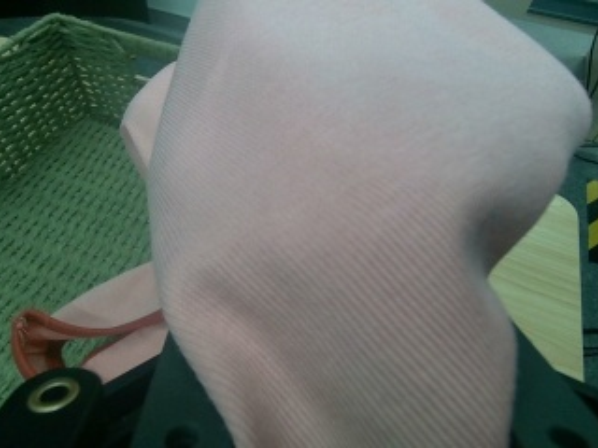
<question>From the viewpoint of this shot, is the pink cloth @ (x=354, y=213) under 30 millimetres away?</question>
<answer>no</answer>
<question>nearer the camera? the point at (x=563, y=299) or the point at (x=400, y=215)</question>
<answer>the point at (x=400, y=215)</answer>
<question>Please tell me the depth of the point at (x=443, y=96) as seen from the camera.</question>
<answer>65 millimetres</answer>
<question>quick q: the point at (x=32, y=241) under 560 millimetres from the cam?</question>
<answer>yes</answer>
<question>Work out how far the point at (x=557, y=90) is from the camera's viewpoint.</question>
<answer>69 millimetres</answer>
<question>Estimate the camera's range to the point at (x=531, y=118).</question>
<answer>65 millimetres</answer>
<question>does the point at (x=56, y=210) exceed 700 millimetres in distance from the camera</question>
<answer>no</answer>
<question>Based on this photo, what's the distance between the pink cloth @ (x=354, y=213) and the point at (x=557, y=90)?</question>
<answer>42 millimetres</answer>
